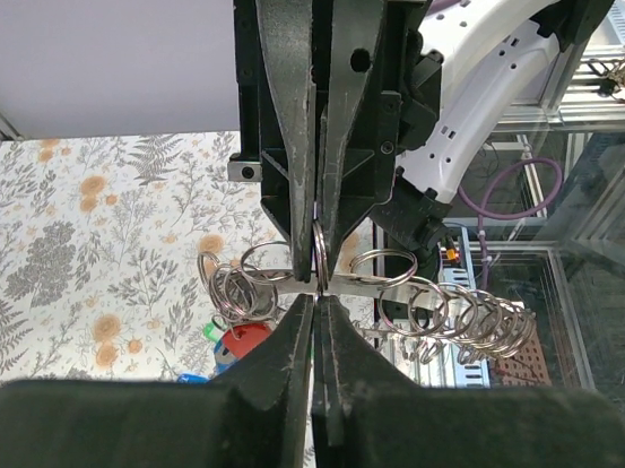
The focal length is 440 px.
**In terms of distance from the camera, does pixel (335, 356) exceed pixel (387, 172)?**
Nope.

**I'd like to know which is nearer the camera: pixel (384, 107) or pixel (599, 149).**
Pixel (384, 107).

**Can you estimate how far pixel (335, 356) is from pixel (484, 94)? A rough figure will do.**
44 centimetres.

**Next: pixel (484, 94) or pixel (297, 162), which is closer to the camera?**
Pixel (297, 162).

